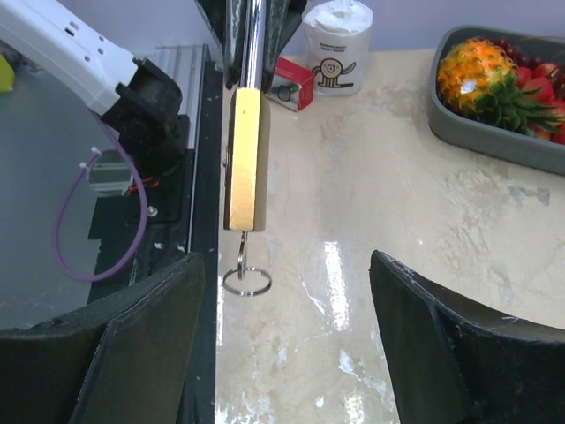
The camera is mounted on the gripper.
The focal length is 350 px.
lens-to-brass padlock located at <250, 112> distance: 4.7 inches.
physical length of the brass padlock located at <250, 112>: 1.9 inches.
